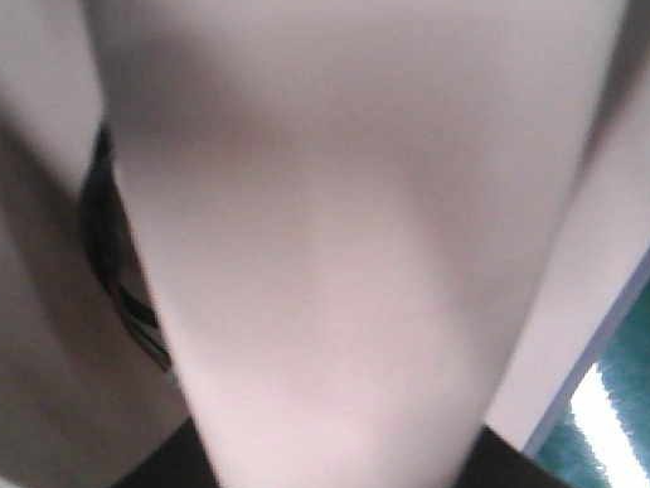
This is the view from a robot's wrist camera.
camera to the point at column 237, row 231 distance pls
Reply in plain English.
The camera's distance to the point at column 237, row 231 comes out to 6.3 centimetres.

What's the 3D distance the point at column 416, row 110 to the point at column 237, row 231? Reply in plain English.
The real-world distance between the point at column 416, row 110 and the point at column 237, row 231 is approximately 2.1 centimetres.

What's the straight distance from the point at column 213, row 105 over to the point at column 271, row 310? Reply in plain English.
The distance of the point at column 213, row 105 from the point at column 271, row 310 is about 2.2 centimetres.

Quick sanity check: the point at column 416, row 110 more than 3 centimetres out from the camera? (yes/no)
yes

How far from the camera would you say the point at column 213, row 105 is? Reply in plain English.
The range from the camera to the point at column 213, row 105 is 6.0 centimetres.

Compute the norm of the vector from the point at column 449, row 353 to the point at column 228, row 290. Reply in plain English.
Measured in 3D, the distance from the point at column 449, row 353 to the point at column 228, row 290 is 2.5 centimetres.

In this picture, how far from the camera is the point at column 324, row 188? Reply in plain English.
From where the picture was taken, the point at column 324, row 188 is about 6.1 centimetres away.

